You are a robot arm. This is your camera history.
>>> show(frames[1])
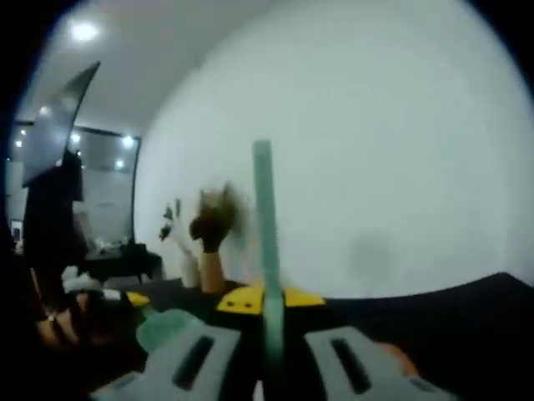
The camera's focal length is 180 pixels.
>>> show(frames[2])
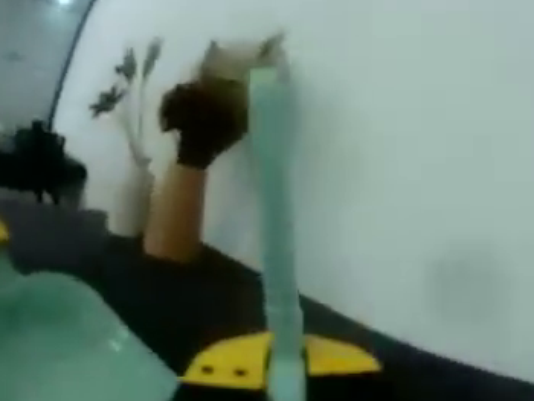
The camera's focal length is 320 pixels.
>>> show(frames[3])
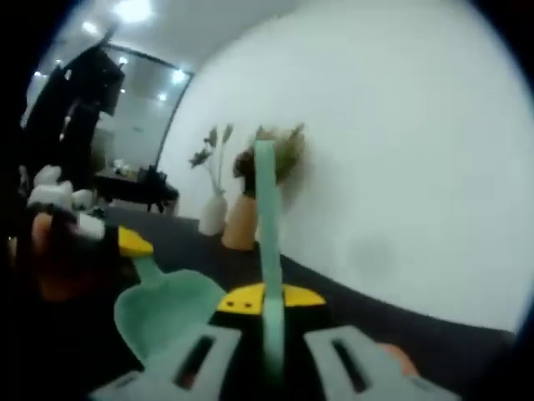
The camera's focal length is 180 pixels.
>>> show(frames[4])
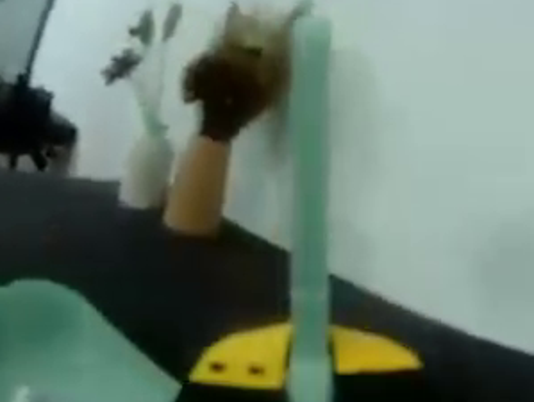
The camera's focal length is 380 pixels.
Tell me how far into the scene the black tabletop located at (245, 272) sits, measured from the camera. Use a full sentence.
The depth of the black tabletop located at (245, 272) is 0.452 m.
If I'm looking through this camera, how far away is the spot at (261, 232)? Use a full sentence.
The spot at (261, 232) is at a depth of 0.616 m.
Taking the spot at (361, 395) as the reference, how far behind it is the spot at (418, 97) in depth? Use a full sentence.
Along the optical axis, the spot at (418, 97) lies beyond the spot at (361, 395) by 0.361 m.
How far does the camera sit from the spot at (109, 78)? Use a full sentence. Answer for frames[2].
The distance between the camera and the spot at (109, 78) comes out to 1.118 m.
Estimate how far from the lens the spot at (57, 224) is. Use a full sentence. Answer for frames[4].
The spot at (57, 224) has a depth from the camera of 0.414 m.
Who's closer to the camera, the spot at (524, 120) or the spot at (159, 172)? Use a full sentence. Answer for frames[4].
Looking at the spot at (524, 120) and the spot at (159, 172), the camera sits closer to the spot at (524, 120).
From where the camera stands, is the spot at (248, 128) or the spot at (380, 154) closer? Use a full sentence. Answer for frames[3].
Of the spot at (248, 128) and the spot at (380, 154), nearest the camera position is the spot at (380, 154).
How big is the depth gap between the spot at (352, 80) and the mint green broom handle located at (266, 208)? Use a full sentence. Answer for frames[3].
From the viewpoint, the spot at (352, 80) is farther than the mint green broom handle located at (266, 208) by approximately 0.325 m.
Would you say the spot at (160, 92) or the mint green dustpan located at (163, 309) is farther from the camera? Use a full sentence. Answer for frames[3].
Comparing the mint green dustpan located at (163, 309) and the spot at (160, 92), the more distant object is the spot at (160, 92).
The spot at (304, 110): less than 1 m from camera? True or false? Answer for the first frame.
True
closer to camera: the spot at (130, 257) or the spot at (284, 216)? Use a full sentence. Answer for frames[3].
Of the spot at (130, 257) and the spot at (284, 216), the shallower in depth is the spot at (130, 257).
